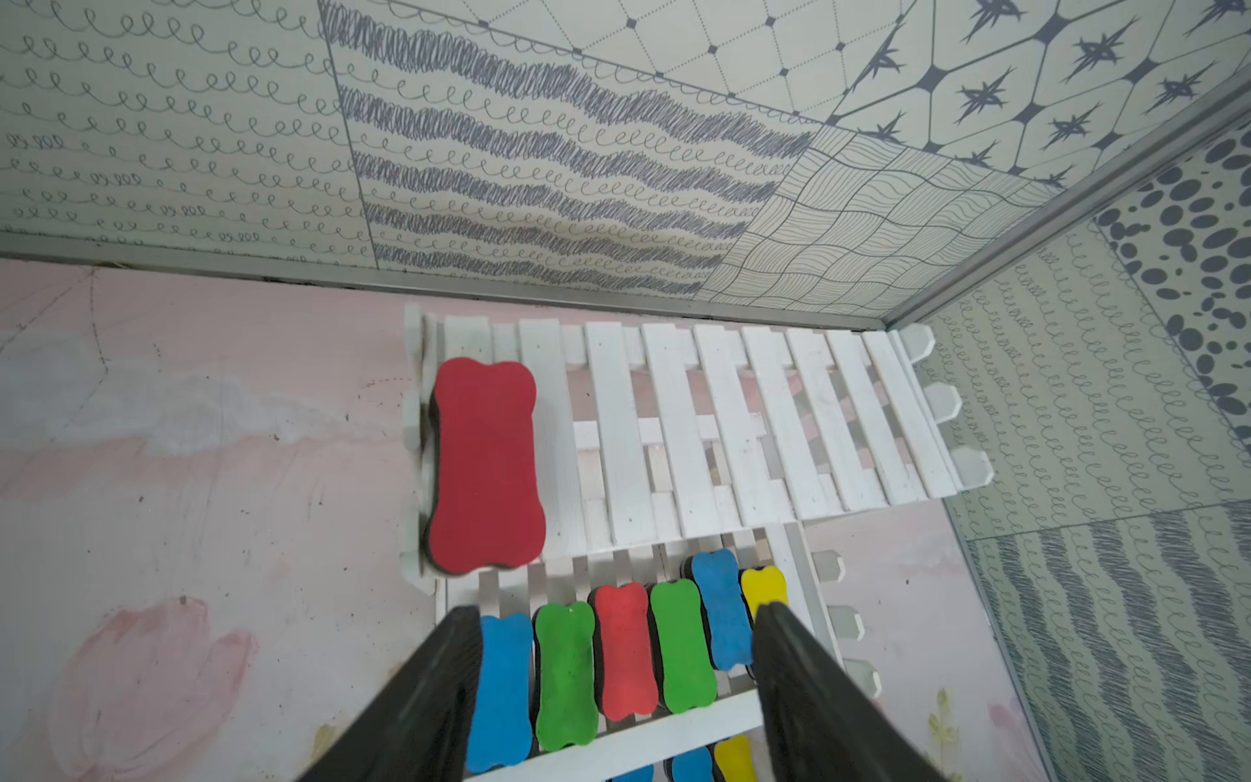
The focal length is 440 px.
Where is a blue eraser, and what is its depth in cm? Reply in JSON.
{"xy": [714, 568], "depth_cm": 32.0}
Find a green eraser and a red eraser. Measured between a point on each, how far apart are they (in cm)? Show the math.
Green eraser: pixel (567, 723), depth ~ 25.4 cm
Red eraser: pixel (488, 525), depth ~ 14.5 cm
Gap across the image ~ 14.2 cm
Depth gap = 25.4 - 14.5 = 10.9 cm
Distance = sqrt(gap across the image**2 + depth gap**2) = sqrt(14.2**2 + 10.9**2) = 17.9 cm
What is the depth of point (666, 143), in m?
0.41
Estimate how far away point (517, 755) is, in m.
0.24
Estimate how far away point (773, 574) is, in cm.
33.3
